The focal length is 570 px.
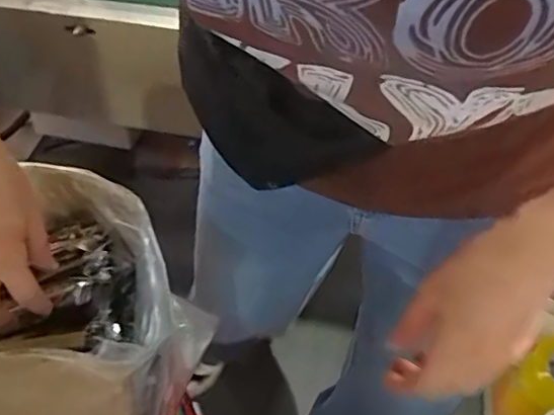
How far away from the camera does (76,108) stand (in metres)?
1.076

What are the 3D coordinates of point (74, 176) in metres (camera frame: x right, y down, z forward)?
(-0.190, -0.029, 0.511)

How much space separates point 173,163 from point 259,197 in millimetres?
1068

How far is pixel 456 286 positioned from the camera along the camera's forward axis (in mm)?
369

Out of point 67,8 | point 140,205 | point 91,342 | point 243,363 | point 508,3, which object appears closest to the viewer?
point 508,3

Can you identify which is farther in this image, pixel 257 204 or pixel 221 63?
pixel 257 204

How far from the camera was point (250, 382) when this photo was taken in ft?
3.866

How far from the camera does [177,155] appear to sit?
1589mm

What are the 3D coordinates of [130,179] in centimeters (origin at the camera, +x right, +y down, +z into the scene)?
(-42.1, -8.0, 157.7)

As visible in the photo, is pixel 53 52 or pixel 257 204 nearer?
pixel 257 204

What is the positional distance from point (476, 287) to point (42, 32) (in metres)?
0.906

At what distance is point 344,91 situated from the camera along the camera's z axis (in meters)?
0.285

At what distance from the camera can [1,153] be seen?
37.7 centimetres

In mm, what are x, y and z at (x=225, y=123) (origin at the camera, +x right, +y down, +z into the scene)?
(-42, -66, 445)

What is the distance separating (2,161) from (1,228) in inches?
1.85

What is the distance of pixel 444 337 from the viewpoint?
1.217ft

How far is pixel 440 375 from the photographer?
1.218 feet

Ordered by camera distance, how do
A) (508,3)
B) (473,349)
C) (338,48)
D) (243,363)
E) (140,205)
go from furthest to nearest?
(243,363) > (140,205) > (473,349) > (338,48) > (508,3)

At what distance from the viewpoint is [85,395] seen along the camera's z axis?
42.1 cm

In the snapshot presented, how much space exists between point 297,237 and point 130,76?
0.562 meters

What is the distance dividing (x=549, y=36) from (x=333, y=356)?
3.234 feet

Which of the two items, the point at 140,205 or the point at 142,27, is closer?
the point at 140,205

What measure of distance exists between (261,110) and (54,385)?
256mm
